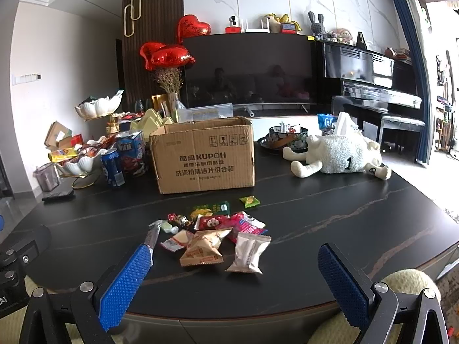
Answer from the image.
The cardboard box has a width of 0.230 meters.
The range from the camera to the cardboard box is 0.442 meters.
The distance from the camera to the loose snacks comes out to 0.299 meters.
